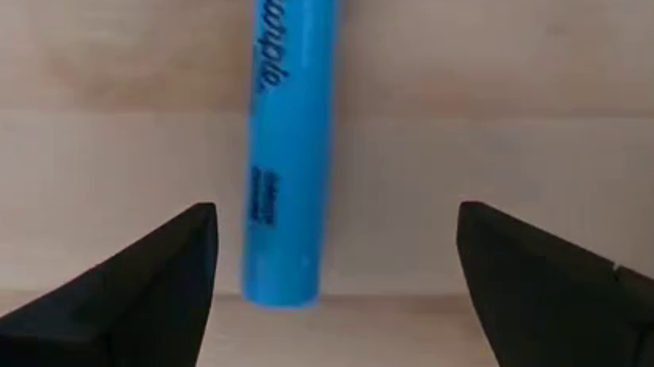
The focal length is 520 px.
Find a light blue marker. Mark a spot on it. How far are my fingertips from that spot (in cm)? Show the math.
Where the fingertips would meet: pixel (344, 229), depth: about 11.0 cm
Light blue marker: pixel (292, 88), depth: about 10.7 cm
Forward = object depth - fingertip depth = 10.7 - 11.0 = -0.3 cm
Right of the fingertips: about -1.1 cm
Down from the fingertips: about -3.0 cm
Straight-line distance = sqrt(forward^2 + right^2 + down^2) = sqrt((-0.3)^2 + (-1.1)^2 + (-3.0)^2) = 3.2 cm
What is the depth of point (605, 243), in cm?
13.5
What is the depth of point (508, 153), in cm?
12.9
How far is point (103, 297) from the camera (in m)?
0.065
